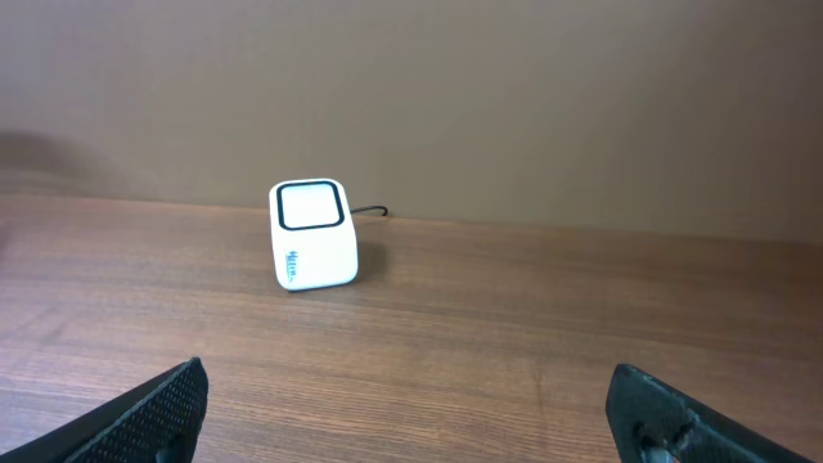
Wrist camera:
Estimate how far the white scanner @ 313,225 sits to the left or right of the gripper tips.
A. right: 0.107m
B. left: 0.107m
B.
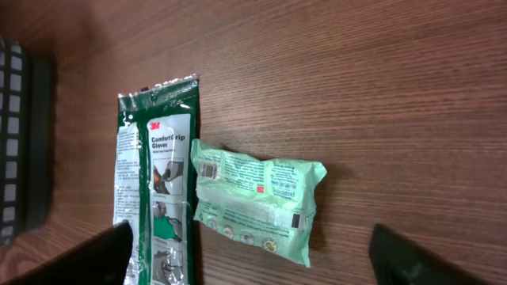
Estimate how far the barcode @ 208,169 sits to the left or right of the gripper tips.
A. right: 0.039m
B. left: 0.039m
B.
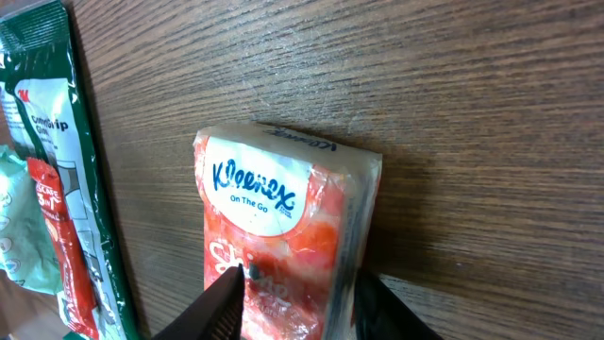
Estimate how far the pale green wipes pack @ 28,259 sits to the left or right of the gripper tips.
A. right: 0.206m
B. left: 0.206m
B.
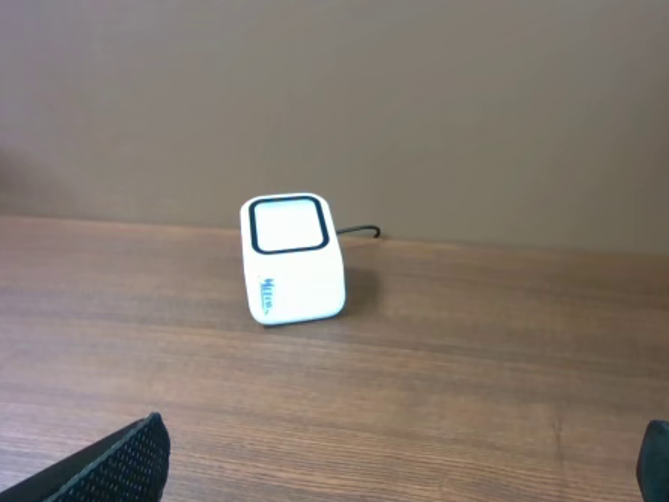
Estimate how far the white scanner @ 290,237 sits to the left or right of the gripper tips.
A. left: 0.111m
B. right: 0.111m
A.
